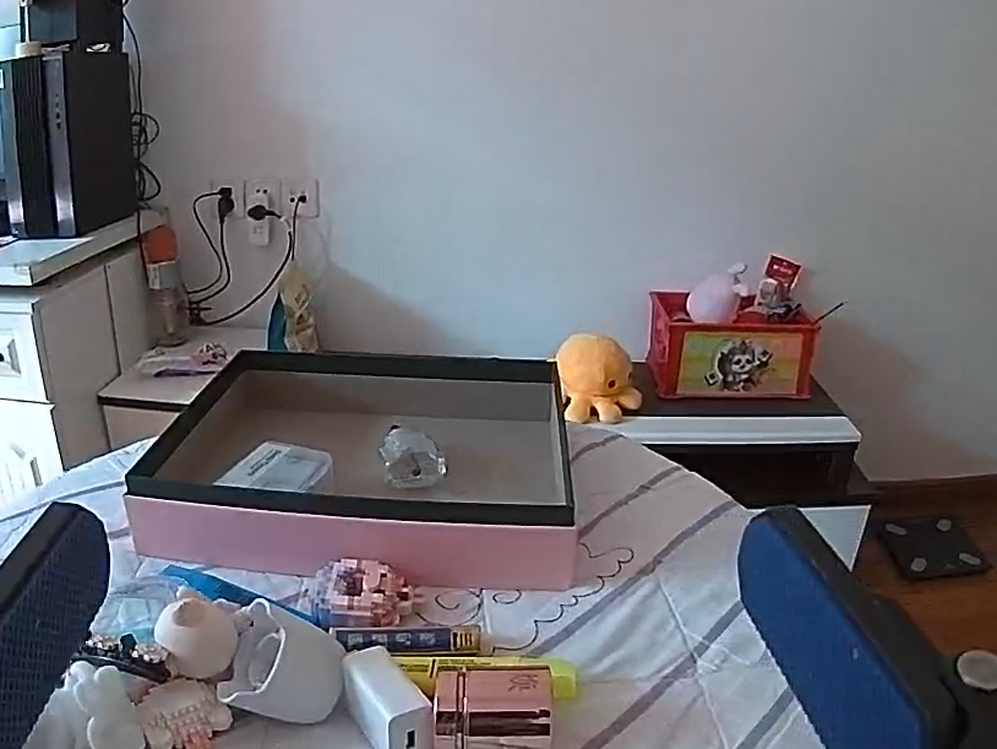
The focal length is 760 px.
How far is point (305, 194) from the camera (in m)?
1.648
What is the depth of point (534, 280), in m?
1.634
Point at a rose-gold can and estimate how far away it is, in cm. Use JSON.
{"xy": [490, 712], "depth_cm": 29.1}
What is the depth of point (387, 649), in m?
0.368
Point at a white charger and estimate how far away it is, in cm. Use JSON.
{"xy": [395, 717], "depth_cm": 29.0}
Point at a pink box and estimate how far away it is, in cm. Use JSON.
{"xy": [496, 524], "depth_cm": 42.1}
